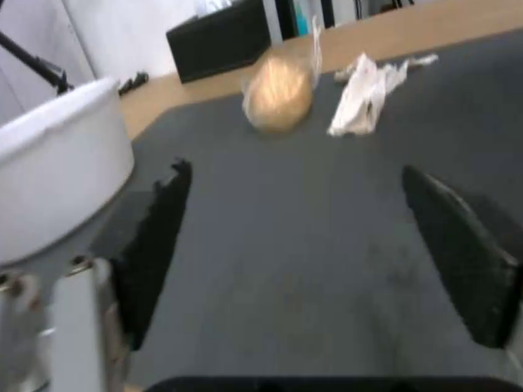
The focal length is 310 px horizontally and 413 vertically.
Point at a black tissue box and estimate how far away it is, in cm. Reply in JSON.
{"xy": [220, 35], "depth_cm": 66.4}
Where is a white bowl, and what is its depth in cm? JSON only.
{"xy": [42, 160], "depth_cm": 30.8}
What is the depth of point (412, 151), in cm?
27.0
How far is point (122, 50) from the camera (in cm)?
92.7
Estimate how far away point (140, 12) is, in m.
0.851
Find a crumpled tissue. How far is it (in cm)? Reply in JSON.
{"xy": [364, 94], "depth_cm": 33.8}
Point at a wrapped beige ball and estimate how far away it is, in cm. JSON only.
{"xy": [279, 94], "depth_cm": 36.2}
